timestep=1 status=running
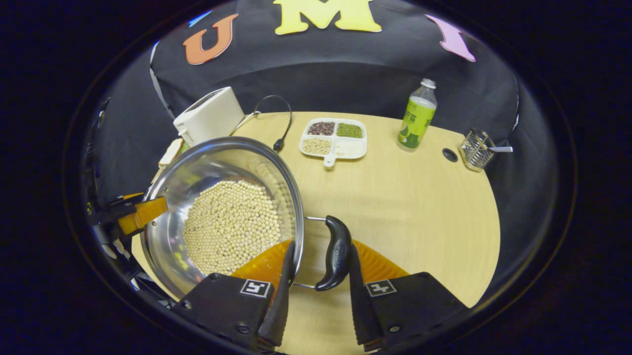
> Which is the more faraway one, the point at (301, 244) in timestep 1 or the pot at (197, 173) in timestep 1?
pot at (197, 173) in timestep 1
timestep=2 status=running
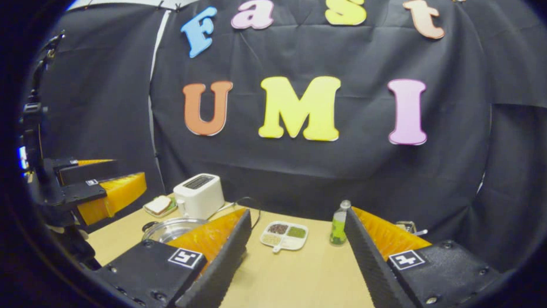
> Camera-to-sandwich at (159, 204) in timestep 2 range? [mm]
718
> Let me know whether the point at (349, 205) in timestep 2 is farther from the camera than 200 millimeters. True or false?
True
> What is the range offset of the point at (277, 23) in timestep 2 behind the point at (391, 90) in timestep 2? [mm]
104
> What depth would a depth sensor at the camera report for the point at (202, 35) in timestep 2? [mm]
864
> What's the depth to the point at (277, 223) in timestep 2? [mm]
714
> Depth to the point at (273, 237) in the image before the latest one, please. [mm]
190
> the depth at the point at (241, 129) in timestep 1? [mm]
475
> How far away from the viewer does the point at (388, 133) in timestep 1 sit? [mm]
408
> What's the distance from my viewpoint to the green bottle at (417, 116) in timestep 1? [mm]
265
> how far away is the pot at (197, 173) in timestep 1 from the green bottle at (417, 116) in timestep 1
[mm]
445
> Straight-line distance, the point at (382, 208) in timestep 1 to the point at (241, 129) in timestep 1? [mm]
504
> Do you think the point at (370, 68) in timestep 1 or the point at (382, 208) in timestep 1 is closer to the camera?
point at (382, 208) in timestep 1
